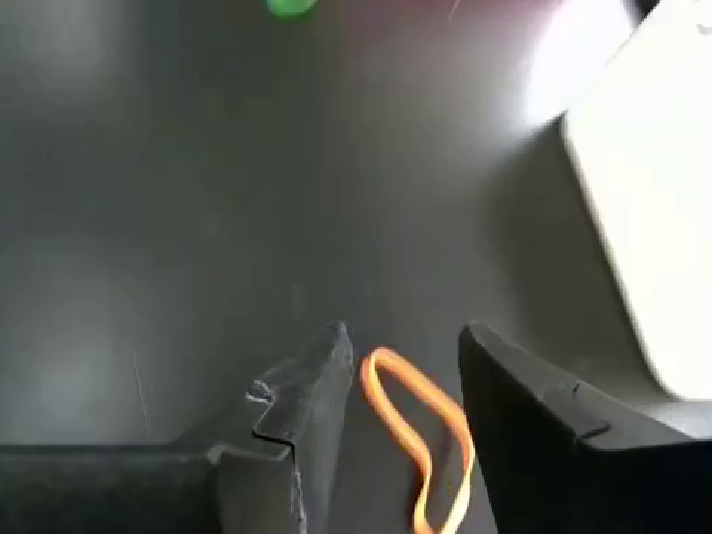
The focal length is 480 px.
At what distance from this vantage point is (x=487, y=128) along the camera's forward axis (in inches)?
10.36

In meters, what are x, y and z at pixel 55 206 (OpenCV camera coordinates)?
(-0.111, -0.022, 0.179)

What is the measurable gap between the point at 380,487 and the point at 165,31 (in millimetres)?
216

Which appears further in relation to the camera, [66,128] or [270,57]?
[270,57]

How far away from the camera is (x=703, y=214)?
20.6 centimetres

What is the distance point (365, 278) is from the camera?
0.689ft

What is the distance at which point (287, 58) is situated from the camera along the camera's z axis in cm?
23.6

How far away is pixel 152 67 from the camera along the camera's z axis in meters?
0.211

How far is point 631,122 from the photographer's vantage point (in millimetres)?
232

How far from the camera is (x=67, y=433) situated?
15.8 cm

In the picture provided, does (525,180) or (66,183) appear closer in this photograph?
(66,183)

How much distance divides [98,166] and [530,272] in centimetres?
19.9

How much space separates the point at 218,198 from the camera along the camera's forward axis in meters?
0.201

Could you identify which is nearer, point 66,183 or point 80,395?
point 80,395

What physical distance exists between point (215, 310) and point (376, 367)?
0.067 metres

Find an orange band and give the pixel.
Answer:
(420,432)

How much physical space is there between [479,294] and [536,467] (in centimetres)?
16.1

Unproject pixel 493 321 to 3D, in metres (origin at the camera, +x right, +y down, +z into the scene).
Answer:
(0.064, 0.025, 0.224)
